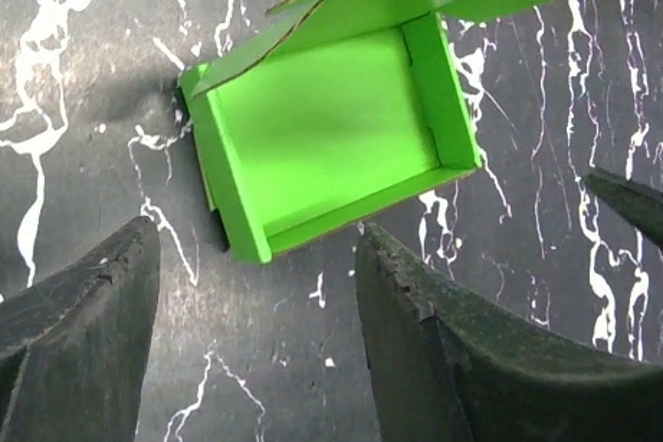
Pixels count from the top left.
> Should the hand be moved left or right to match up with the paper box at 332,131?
right
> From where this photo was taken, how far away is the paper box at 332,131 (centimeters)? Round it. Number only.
29
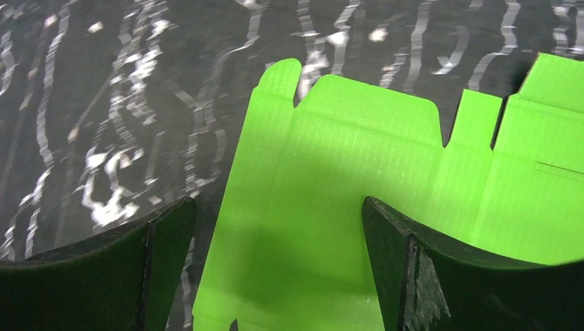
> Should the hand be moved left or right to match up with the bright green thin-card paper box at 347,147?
right
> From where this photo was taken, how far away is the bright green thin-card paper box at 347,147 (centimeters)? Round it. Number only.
15
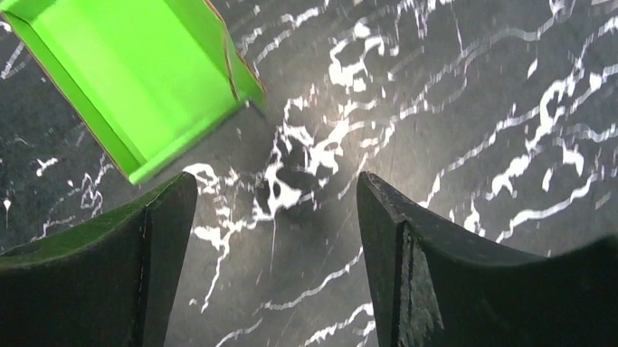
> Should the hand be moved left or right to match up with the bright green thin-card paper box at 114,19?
left
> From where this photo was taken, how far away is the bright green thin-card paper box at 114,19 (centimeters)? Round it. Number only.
24
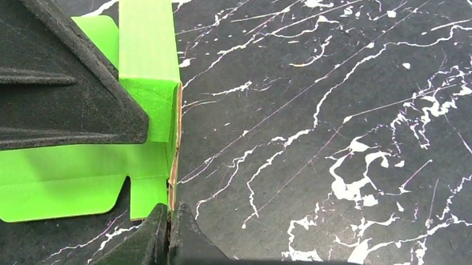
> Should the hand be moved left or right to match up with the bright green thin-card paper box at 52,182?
left
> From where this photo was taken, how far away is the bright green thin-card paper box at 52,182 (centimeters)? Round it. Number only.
20
